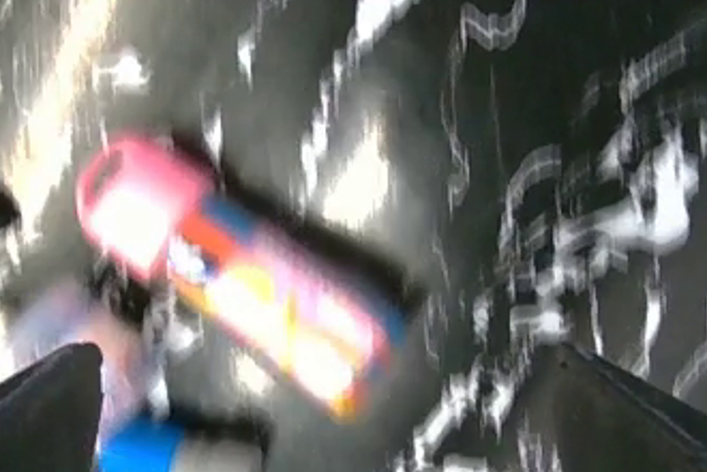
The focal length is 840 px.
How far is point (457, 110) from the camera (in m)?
0.31
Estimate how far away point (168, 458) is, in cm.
34.5
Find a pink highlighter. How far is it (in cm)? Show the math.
Pixel: (153, 207)
Endpoints: (90, 166), (380, 368)
Span in the image = sqrt((380 - 90)^2 + (368 - 166)^2) = 353 px
Physical span ≈ 13.1 cm
Depth = focal length * physical span / span in the image = 840 * 13.1 / 353 = 31.2 cm
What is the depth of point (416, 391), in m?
0.35
